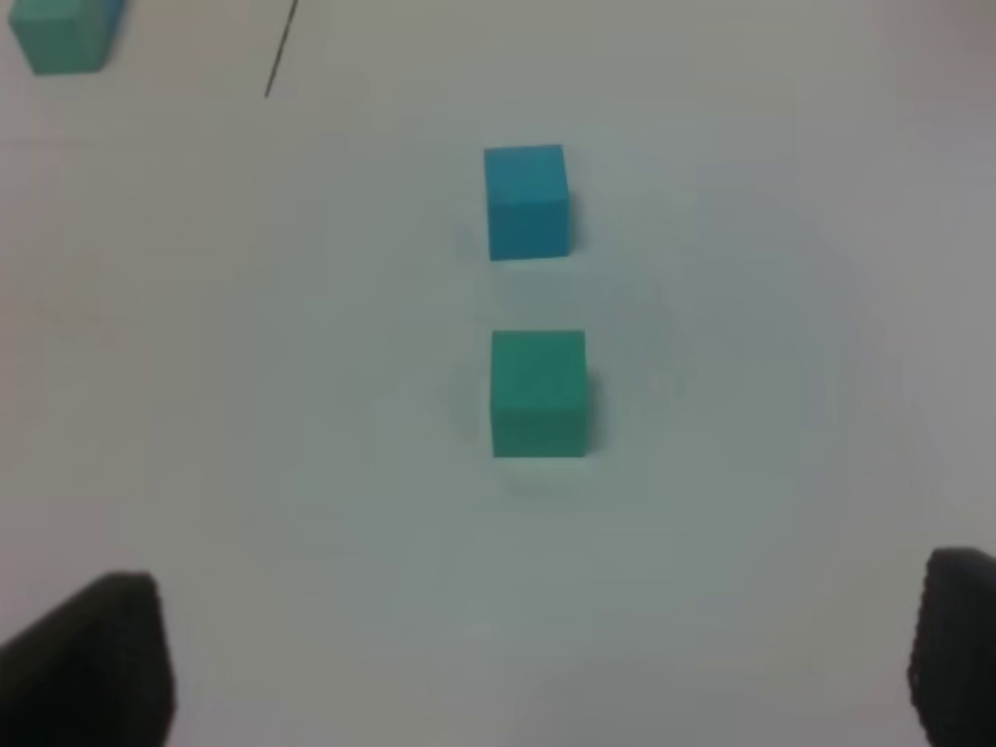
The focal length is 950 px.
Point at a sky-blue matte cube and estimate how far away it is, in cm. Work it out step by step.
Location: (528, 204)
Edge pixels: (525, 147), (532, 258)
Span in the image = √((532 - 525)² + (258 - 147)²) = 111 px
True span ≈ 5.5 cm
Depth = focal length · true span / span in the image = 950 · 5.5 / 111 = 47.1 cm
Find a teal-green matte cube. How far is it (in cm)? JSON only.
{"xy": [540, 394], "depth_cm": 38.9}
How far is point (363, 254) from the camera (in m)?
0.490
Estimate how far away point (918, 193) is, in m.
0.517
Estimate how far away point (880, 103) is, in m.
0.567
